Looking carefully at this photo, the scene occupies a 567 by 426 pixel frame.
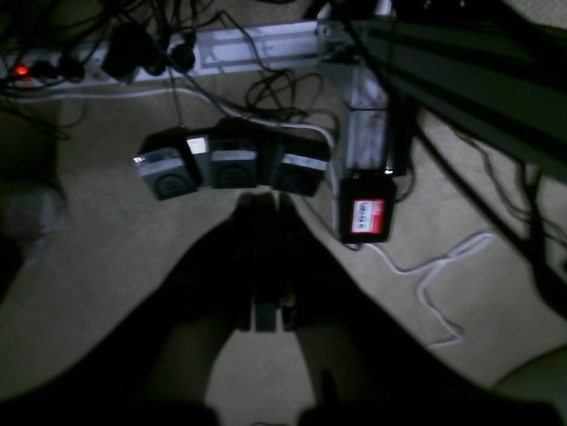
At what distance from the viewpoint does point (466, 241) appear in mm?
794

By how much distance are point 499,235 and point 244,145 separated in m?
0.640

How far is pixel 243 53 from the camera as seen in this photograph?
482 mm

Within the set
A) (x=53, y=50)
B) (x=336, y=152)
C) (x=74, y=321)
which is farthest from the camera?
(x=74, y=321)

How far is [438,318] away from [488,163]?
0.480 m

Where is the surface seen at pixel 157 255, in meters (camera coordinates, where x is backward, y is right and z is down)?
(-0.766, -0.310, 0.105)

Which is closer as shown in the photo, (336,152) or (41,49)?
(41,49)

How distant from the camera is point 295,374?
981 millimetres

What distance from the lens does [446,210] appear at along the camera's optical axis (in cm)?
74.8

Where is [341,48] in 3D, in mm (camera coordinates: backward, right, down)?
(-467, 82, -235)

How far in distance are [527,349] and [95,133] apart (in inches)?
51.79

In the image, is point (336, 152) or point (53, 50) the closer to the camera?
point (53, 50)

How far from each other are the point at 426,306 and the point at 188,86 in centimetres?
82.8

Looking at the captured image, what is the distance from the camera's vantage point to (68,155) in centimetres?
62.2

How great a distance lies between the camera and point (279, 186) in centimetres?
65.6

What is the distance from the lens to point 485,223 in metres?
0.769

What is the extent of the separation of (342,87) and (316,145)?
129 mm

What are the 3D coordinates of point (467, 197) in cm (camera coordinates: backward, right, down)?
(-73.4, 40.3, -3.3)

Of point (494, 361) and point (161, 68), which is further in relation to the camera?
point (494, 361)

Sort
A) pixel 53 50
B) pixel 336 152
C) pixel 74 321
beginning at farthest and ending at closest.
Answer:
1. pixel 74 321
2. pixel 336 152
3. pixel 53 50

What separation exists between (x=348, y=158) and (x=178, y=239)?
42.4 centimetres

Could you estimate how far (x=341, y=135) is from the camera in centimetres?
61.2

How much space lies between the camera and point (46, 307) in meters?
0.866
